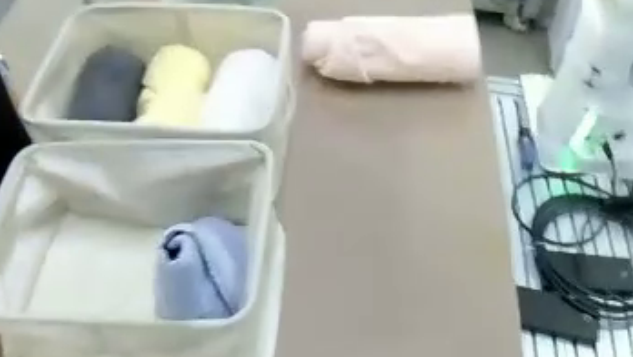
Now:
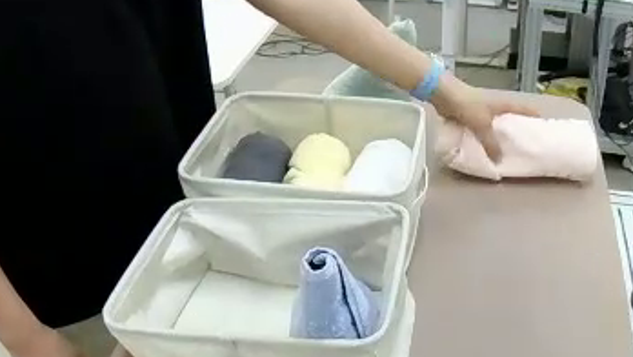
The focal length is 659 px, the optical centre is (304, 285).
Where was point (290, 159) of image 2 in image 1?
[143, 76]
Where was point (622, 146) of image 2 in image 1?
[502, 4]
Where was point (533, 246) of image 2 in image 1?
[410, 162]
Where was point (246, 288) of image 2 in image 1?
[107, 230]
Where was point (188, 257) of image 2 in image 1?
[42, 206]
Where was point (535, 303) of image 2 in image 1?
[413, 229]
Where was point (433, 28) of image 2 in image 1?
out of view
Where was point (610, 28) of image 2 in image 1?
out of view
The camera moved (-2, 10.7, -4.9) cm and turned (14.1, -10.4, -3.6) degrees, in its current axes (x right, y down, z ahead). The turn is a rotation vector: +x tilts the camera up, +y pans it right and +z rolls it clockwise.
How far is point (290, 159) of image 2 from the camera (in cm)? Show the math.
In image 1: (143, 76)
Lens distortion: too large to triangulate
Depth by eye ≈ 91.5 cm
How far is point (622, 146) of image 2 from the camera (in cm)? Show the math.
In image 1: (502, 4)
Lens distortion: too large to triangulate
Depth by eye ≈ 242.8 cm
